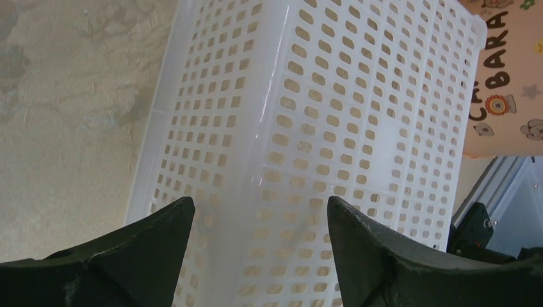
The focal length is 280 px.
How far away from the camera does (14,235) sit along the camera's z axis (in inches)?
6.59

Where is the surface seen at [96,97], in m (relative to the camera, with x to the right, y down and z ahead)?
(-0.121, -0.040, 0.185)

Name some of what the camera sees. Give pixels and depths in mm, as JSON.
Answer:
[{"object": "basket", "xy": [333, 109], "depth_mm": 153}]

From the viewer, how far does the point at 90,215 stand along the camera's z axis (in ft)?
0.61

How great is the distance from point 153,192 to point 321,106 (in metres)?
0.13

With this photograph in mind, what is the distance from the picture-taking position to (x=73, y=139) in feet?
0.59

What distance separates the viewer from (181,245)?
5.02 inches

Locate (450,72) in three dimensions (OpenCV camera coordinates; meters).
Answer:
(0.136, -0.065, 0.212)

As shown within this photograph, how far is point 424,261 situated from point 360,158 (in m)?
0.10

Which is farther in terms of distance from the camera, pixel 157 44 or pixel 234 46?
pixel 157 44

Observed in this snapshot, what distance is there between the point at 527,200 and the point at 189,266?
0.69 m

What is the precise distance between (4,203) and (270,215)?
163 mm

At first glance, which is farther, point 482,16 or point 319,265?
point 482,16

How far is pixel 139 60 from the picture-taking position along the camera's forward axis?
197mm

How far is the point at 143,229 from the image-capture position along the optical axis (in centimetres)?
9.4

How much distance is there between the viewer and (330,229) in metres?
0.14

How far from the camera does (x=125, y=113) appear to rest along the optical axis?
19.4 centimetres
